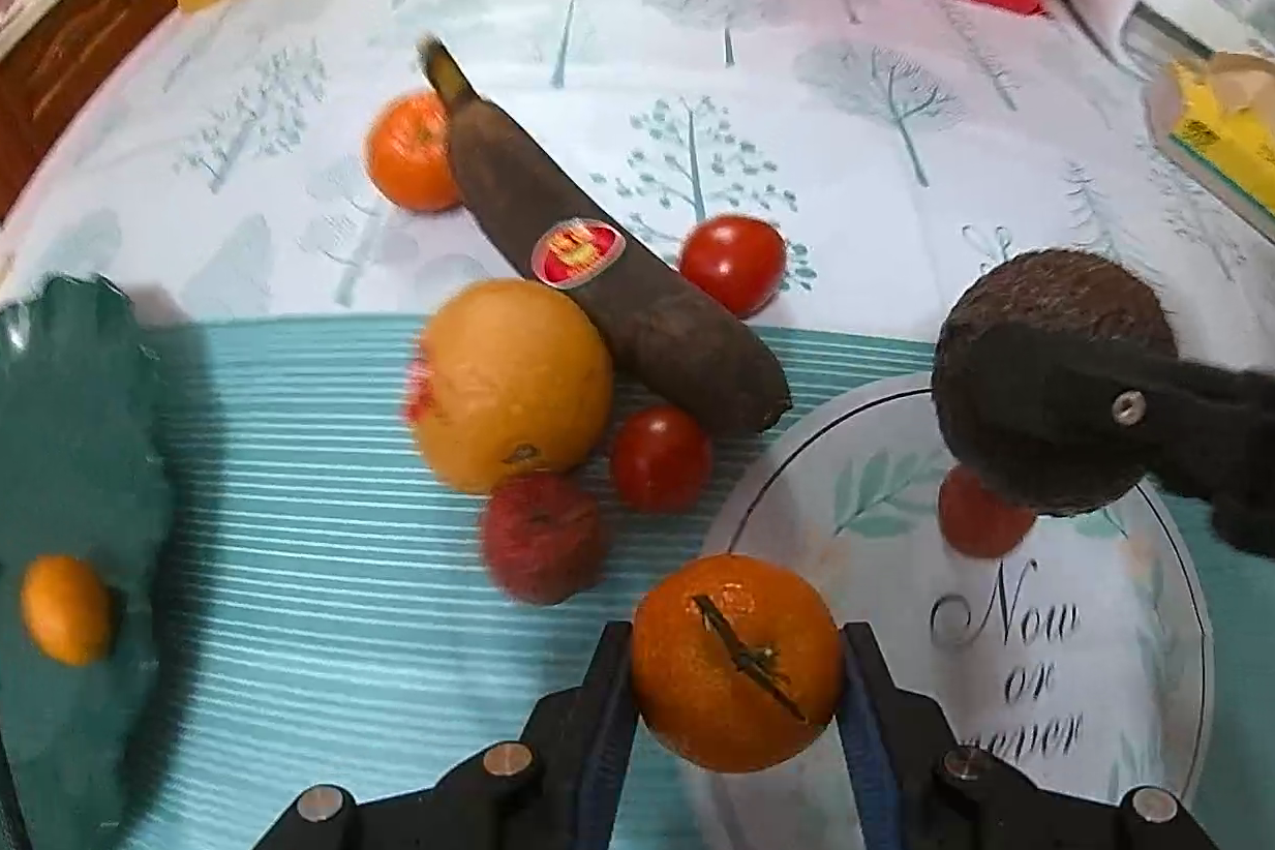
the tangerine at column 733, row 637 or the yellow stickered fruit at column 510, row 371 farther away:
the yellow stickered fruit
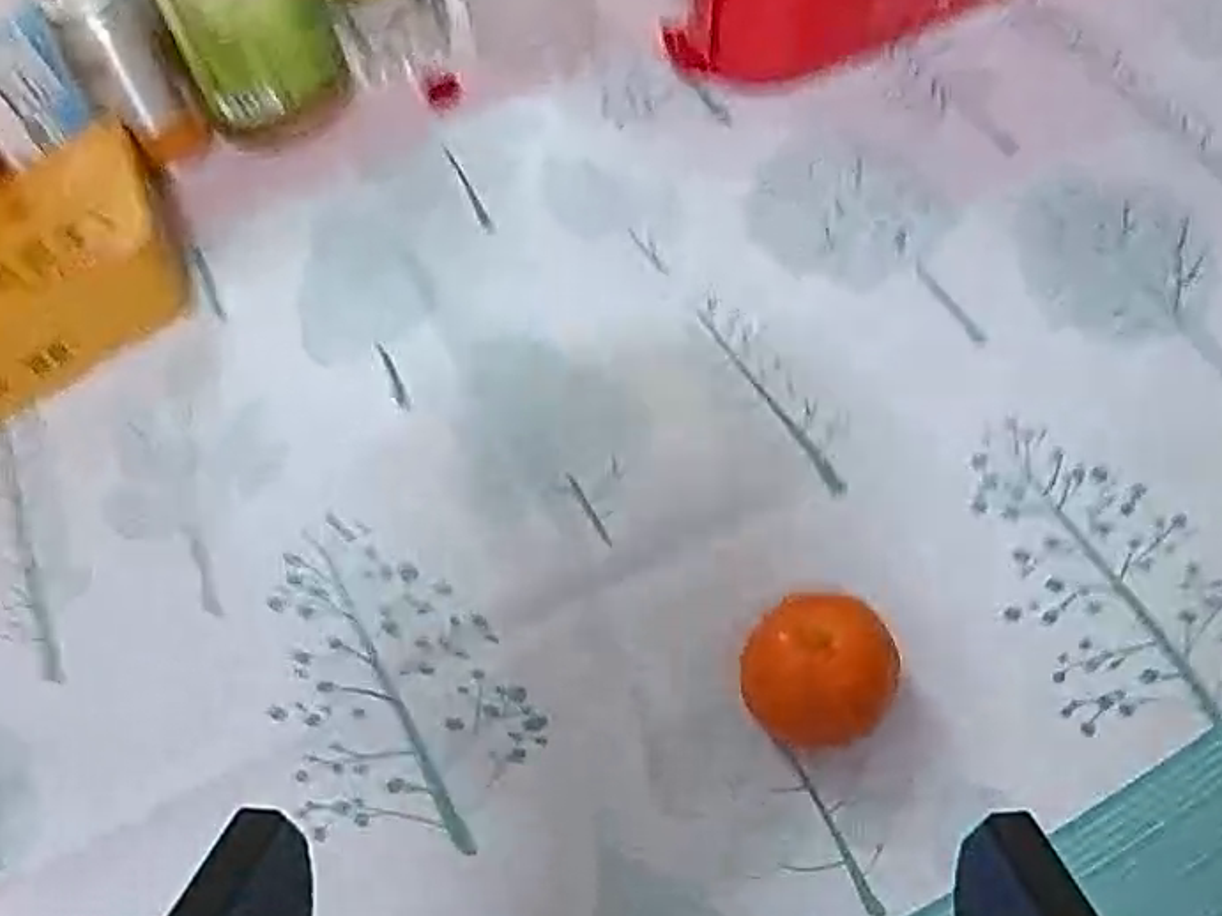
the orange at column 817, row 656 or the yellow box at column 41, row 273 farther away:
the yellow box
